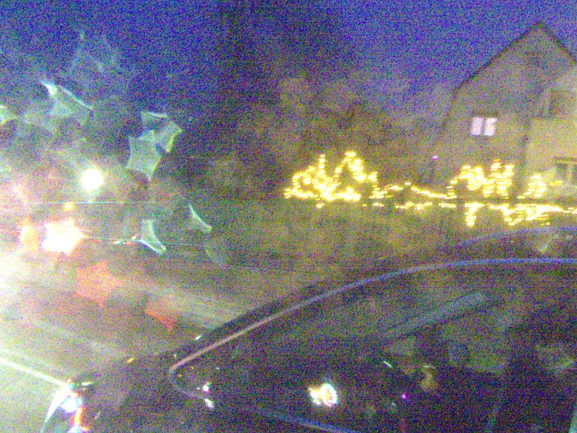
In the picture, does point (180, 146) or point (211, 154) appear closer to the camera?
point (211, 154)

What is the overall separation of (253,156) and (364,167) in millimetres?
17598

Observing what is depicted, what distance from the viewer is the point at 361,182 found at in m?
17.9

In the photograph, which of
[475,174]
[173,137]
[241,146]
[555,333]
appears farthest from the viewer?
[173,137]

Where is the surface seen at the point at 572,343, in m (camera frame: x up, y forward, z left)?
(-0.35, 1.45, -0.82)

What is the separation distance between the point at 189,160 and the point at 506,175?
71.1 feet

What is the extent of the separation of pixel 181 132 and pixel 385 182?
2361 cm

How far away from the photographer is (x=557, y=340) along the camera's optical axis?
1.48 meters

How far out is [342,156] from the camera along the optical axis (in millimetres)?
18681

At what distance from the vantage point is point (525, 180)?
21133mm

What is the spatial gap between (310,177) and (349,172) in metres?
1.49

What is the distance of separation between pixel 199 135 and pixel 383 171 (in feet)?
64.5

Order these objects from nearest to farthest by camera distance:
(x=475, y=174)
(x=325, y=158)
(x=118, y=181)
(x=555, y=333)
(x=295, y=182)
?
(x=555, y=333), (x=475, y=174), (x=325, y=158), (x=295, y=182), (x=118, y=181)

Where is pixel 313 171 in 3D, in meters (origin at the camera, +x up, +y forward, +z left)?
(1.52, 19.34, -0.94)

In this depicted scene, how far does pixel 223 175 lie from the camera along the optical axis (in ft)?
119

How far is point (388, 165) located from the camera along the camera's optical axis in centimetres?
1899

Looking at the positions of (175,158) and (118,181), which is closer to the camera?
(175,158)

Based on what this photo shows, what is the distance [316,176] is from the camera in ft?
61.3

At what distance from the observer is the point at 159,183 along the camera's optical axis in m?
25.9

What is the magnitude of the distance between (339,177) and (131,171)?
3892cm

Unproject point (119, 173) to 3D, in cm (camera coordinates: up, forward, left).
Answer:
(369, 5277, 1540)

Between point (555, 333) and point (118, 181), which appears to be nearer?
point (555, 333)

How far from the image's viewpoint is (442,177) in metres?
24.8
